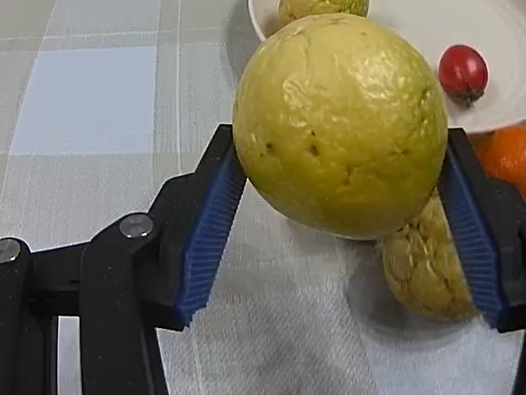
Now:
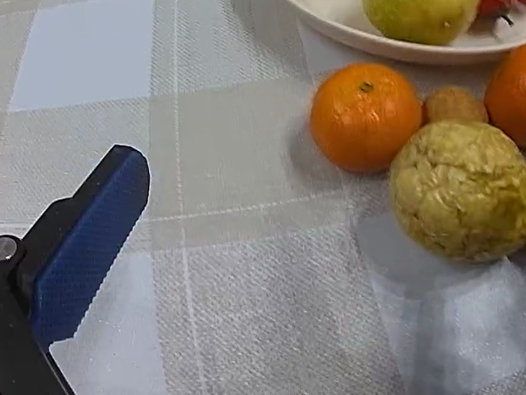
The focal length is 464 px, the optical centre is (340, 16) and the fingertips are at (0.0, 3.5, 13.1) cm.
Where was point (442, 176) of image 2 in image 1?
[433, 249]
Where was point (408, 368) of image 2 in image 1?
out of view
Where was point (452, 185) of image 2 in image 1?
[441, 256]
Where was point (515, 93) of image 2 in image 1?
[495, 173]
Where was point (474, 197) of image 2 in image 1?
[459, 267]
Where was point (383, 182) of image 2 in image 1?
[372, 248]
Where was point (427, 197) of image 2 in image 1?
[418, 265]
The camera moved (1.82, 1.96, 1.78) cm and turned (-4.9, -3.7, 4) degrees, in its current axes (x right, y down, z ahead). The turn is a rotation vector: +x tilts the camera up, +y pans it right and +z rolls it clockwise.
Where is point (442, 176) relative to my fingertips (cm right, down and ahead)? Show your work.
Match in image 1: (433, 249)
Lens distortion: too large to triangulate
Depth ≈ 15.5 cm
Right of the camera ≈ 3.6 cm
Down from the camera ≈ 5.7 cm
Offset = (right, down, depth) - fingertips = (3.6, 5.7, 15.5) - (0.0, 3.5, 13.1) = (3.6, 2.2, 2.4) cm
Between the fingers? no
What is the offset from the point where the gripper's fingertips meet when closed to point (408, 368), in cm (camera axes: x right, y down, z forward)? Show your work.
Match in image 1: out of view, so can't triangulate
Depth ≈ 14.0 cm
Right of the camera ≈ 2.6 cm
Down from the camera ≈ 13.6 cm
Offset = (right, down, depth) - fingertips = (2.6, 13.6, 14.0) - (0.0, 3.5, 13.1) = (2.6, 10.1, 0.9) cm
Between the fingers? no
